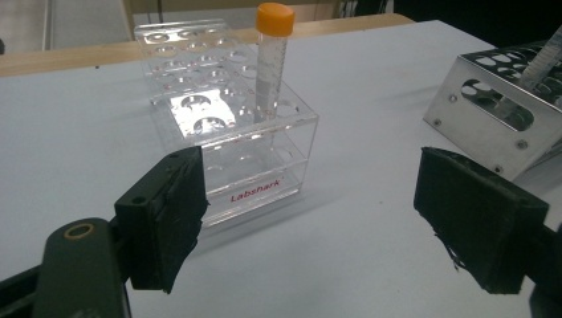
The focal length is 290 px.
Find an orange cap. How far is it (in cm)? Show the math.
Pixel: (276, 15)
Edge pixels: (256, 19), (293, 19)
Size in pixels = 293 - 256 = 37 px
Real size ≈ 2.0 cm
Distance = focal length · real size / size in pixels = 290 · 2.0 / 37 = 15.7 cm
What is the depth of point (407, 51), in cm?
43.7
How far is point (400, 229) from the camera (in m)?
0.20
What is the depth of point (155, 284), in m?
0.07
